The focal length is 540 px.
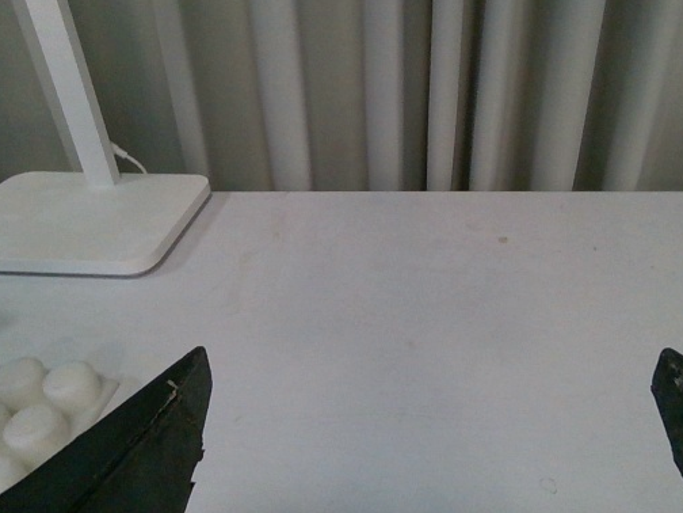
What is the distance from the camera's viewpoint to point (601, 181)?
1.811 feet

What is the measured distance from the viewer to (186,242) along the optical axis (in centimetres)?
47.9

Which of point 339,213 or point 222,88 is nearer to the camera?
point 339,213

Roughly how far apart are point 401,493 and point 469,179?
38.5cm

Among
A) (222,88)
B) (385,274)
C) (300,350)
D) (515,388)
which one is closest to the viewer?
(515,388)

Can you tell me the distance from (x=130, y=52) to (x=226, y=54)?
4.03 inches

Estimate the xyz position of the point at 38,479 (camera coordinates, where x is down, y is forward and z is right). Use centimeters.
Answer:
(2.8, 7.0, -3.7)

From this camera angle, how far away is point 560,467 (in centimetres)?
26.9

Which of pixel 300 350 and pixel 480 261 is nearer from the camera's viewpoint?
pixel 300 350

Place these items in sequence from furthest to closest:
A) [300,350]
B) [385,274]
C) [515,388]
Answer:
[385,274] → [300,350] → [515,388]

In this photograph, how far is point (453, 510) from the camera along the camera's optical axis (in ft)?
0.836

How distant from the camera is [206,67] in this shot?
1.812ft

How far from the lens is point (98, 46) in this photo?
55.8 centimetres

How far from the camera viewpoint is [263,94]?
0.553 metres

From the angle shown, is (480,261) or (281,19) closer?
(480,261)

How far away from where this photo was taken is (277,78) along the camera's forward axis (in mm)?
535

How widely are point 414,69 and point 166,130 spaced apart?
10.96 inches

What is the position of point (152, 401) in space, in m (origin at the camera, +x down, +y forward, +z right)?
(0.022, 0.084, -0.029)

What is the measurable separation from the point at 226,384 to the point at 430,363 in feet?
0.412

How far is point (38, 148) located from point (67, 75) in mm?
176

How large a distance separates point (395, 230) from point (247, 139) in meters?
0.215

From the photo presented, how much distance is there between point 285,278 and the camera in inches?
16.78

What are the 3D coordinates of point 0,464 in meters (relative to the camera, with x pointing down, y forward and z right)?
(0.096, 0.262, -0.157)
